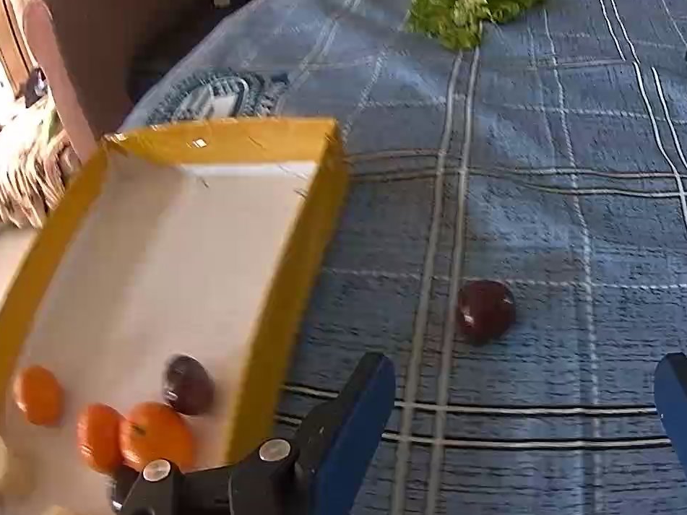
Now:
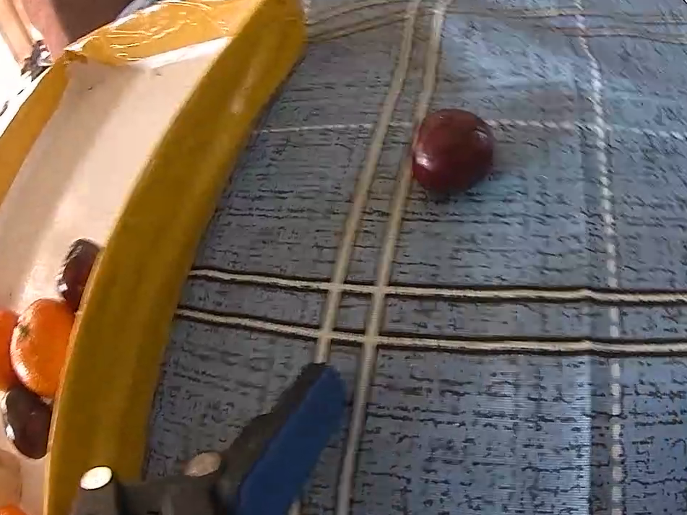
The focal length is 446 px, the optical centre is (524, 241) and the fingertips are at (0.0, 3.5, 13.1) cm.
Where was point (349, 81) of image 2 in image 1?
[393, 231]
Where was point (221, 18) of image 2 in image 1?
[270, 147]
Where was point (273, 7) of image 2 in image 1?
[328, 164]
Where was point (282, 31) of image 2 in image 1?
[334, 181]
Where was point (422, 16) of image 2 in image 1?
[449, 175]
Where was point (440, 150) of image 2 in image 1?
[481, 314]
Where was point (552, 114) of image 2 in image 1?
[554, 275]
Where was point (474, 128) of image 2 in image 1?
[502, 297]
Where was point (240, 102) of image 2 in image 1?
[311, 251]
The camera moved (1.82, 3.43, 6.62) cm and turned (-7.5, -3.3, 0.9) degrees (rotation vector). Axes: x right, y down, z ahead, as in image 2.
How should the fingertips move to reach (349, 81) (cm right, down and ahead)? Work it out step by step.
In image 1: (393, 231)
Lens distortion: too large to triangulate
Depth ≈ 17.7 cm
Right of the camera ≈ -7.8 cm
Down from the camera ≈ -7.0 cm
From the fingertips = (right, down, depth) - fingertips = (-7.8, -7.0, 17.7) - (0.0, 3.5, 13.1) = (-7.8, -10.5, 4.6) cm
Between the fingers? no
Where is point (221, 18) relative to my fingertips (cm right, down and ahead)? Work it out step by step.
In image 1: (270, 147)
Lens distortion: too large to triangulate
Depth ≈ 18.3 cm
Right of the camera ≈ -17.1 cm
Down from the camera ≈ -12.5 cm
From the fingertips = (right, down, depth) - fingertips = (-17.1, -12.5, 18.3) - (0.0, 3.5, 13.1) = (-17.1, -16.0, 5.2) cm
Between the fingers? no
